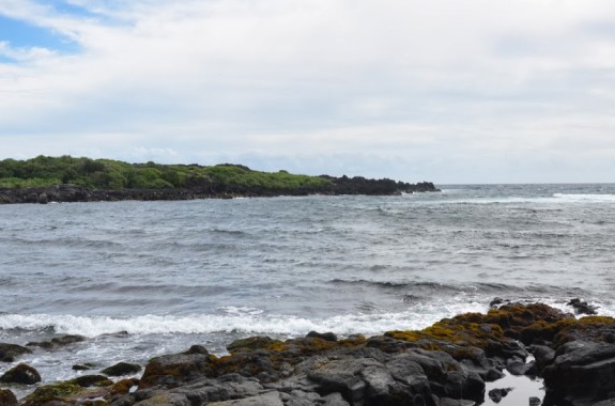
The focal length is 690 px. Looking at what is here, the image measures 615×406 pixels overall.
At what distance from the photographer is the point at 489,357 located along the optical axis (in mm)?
13306

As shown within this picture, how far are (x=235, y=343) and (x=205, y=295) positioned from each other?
7.47 meters

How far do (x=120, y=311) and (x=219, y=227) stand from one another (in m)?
30.6

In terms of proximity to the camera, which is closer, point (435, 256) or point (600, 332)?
point (600, 332)

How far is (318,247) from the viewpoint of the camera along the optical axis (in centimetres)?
3465

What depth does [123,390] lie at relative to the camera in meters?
11.7

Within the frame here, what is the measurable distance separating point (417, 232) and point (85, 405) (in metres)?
34.4

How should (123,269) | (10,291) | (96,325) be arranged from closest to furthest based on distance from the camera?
(96,325)
(10,291)
(123,269)

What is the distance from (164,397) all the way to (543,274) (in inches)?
713

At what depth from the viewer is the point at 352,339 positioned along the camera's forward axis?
46.8 feet

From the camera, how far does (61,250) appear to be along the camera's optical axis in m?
33.6

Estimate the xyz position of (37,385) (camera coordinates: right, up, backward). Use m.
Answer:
(-4.90, -3.33, -12.59)

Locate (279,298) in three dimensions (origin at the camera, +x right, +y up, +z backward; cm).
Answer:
(-85, -295, -2107)

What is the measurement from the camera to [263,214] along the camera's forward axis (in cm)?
6818

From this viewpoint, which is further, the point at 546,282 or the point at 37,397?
the point at 546,282

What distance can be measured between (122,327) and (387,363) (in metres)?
8.42

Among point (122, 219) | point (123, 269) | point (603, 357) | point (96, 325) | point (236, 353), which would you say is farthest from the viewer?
point (122, 219)

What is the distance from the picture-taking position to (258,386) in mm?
10770

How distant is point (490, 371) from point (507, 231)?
106 feet

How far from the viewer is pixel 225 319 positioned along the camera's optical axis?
17969mm

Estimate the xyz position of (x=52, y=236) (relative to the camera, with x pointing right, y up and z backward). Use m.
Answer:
(-15.10, -2.05, -41.46)

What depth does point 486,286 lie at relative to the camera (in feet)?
72.8
